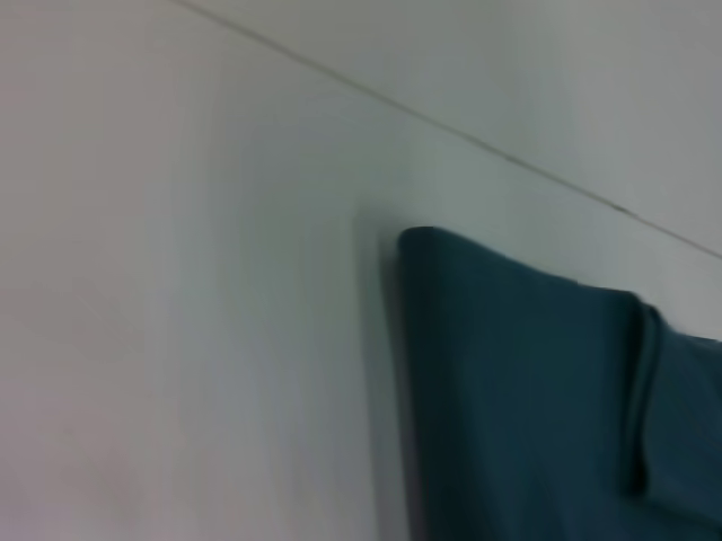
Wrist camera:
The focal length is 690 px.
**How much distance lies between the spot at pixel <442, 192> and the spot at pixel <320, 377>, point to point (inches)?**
Roughly 5.2 inches in a straight line.

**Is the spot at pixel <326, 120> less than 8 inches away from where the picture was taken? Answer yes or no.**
no

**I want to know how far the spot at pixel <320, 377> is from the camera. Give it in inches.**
Its depth is about 10.2 inches.

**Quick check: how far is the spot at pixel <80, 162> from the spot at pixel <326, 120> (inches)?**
It comes to 4.7 inches.

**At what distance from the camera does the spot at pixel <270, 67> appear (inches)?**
Maybe 12.0 inches.

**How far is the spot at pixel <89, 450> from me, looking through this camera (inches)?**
Maybe 7.9 inches.

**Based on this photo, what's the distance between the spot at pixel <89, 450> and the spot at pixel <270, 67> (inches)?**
The distance is about 7.1 inches.

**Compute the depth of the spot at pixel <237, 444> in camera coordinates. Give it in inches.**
It's about 9.0 inches away.

